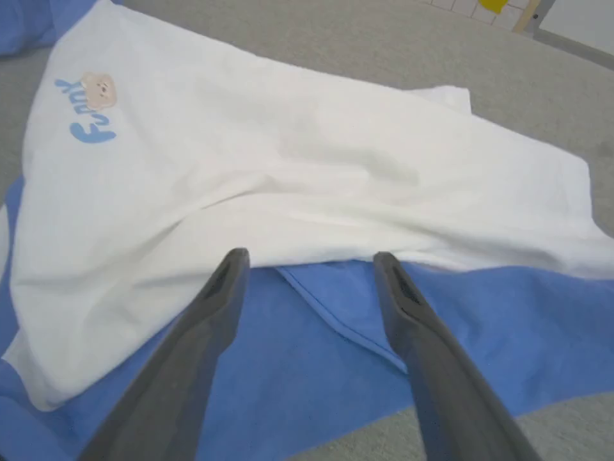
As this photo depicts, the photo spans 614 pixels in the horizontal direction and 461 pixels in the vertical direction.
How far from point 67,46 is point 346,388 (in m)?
0.288

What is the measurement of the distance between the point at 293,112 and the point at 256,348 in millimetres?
151

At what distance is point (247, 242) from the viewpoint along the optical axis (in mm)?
173

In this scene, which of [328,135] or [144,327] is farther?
[328,135]

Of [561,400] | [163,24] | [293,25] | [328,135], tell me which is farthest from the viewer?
[293,25]

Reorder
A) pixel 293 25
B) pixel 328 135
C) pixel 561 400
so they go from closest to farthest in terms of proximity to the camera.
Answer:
1. pixel 561 400
2. pixel 328 135
3. pixel 293 25

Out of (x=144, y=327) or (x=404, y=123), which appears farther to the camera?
(x=404, y=123)

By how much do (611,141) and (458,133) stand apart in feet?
0.448

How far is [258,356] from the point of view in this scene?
0.167 m

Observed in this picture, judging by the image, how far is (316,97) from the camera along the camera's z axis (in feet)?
0.712

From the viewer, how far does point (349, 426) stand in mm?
157

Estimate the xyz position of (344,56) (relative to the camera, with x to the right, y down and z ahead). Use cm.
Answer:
(3.1, -14.2, 25.7)

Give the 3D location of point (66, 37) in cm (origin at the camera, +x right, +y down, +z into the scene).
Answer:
(-17.1, -13.8, 21.3)

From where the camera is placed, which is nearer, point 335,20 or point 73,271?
point 73,271

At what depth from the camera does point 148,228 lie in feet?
0.585

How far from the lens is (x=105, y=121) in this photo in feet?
0.649

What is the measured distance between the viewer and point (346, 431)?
156 millimetres

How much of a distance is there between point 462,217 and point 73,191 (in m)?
0.227

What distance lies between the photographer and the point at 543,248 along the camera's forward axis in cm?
17.7

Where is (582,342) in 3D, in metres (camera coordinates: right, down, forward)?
(0.133, 0.054, 0.151)

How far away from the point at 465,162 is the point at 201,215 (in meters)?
0.169

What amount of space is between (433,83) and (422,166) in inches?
3.63

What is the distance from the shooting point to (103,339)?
0.158 meters
